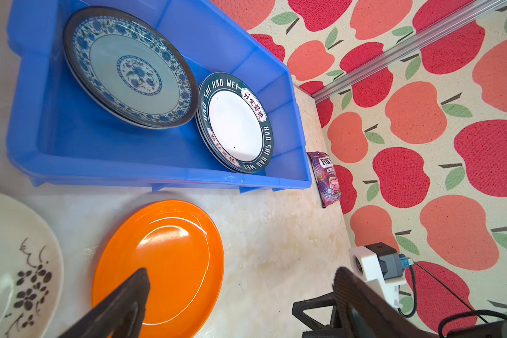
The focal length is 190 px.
Say whether the blue plastic bin at pixel column 69, row 144 is left of the gripper. -> Yes
How far past the fingertips, in the pointing direction, is the orange plate at pixel column 168, row 239 (centimeters)? -> ~11.6 centimetres
Tell me the sideways distance I'd have to cover to line up with the blue-patterned plate at pixel column 130, row 68. (in centimeters) -> Left 13.7 centimetres
